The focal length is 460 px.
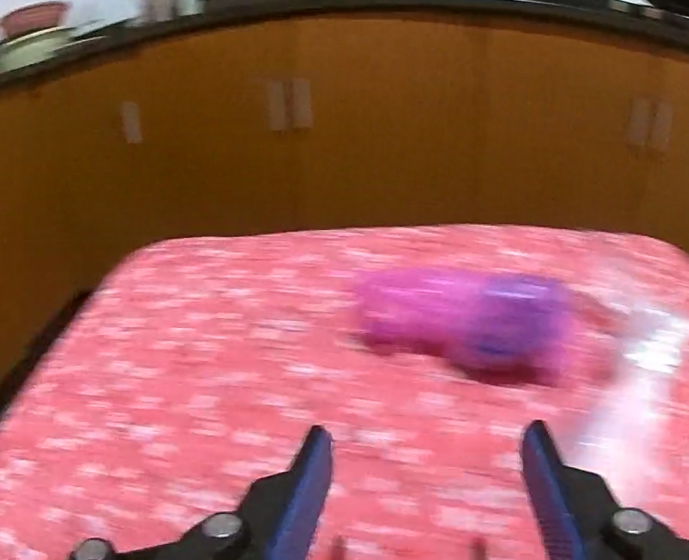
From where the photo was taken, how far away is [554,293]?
0.229 m

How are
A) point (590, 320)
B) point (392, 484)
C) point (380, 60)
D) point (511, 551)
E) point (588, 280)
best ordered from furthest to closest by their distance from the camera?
point (380, 60), point (588, 280), point (590, 320), point (392, 484), point (511, 551)

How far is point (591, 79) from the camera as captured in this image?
30.70 inches

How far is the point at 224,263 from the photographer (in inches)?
15.10

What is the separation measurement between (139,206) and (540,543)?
1.168 m

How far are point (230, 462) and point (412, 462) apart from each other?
9.0cm

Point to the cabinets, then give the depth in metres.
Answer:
(430,129), 0.904 metres

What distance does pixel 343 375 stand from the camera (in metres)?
0.263

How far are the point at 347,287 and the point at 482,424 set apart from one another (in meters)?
0.156

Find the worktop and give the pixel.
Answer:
(167, 355)

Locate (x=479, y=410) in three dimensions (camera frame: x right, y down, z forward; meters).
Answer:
(0.070, 0.069, 0.230)

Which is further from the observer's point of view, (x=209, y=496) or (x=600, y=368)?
(x=600, y=368)

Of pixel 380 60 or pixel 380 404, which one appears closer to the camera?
pixel 380 404

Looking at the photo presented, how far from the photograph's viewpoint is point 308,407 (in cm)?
24.4

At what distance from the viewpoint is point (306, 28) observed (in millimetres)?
841

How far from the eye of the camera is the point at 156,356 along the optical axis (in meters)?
0.292

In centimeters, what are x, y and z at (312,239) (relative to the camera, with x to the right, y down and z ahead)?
(-2.9, -3.6, 41.2)

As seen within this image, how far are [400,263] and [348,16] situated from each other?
2.224ft

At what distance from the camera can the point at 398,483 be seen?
19.6 cm
